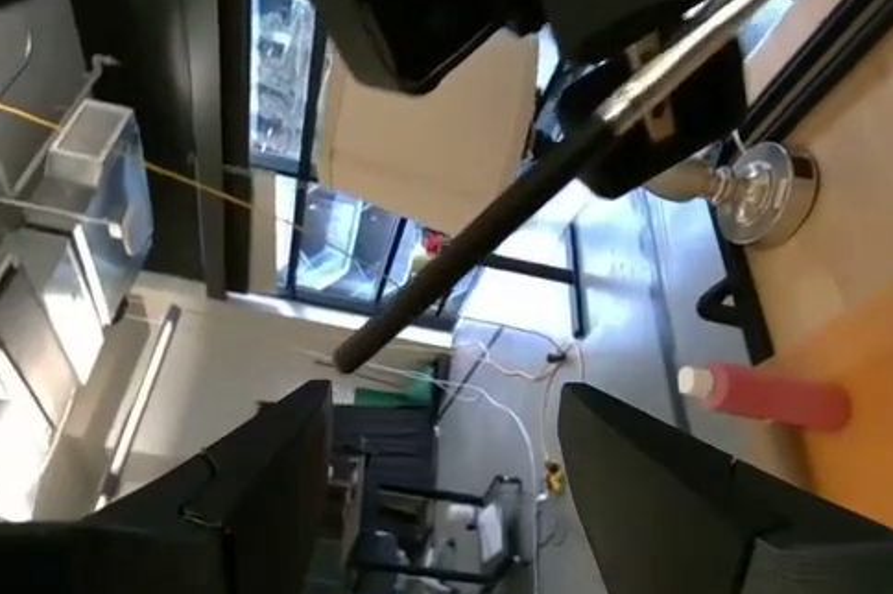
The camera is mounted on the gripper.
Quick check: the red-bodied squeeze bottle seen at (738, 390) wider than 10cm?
No.
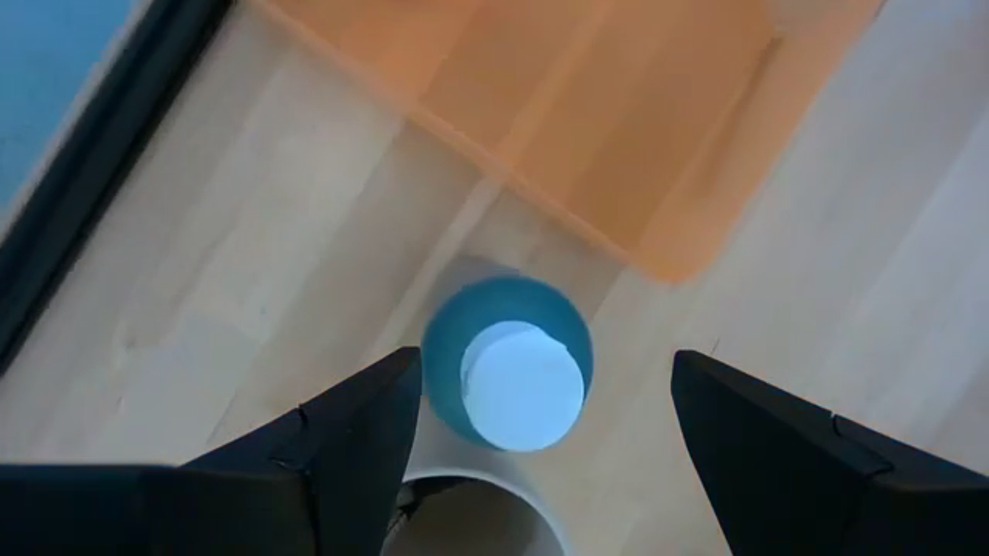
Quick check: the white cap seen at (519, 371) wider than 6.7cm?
No.
